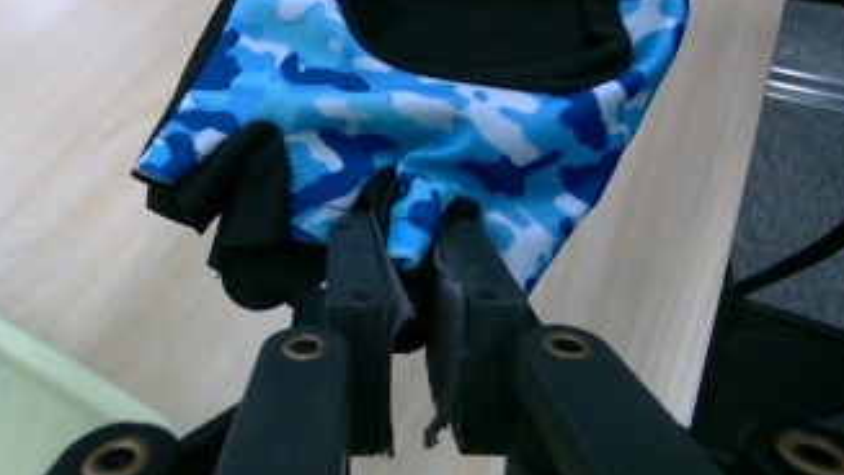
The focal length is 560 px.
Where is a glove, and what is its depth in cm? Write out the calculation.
Pixel: (437, 45)
Edge pixels: (169, 107), (646, 107)
Span in pixels = 646 - 169 = 477 px
Actual span ~ 8.4 cm
Distance from the camera = focal length * actual span / span in pixels = 560 * 8.4 / 477 = 9.9 cm
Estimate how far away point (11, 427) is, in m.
0.185
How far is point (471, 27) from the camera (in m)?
0.102
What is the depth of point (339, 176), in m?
0.097
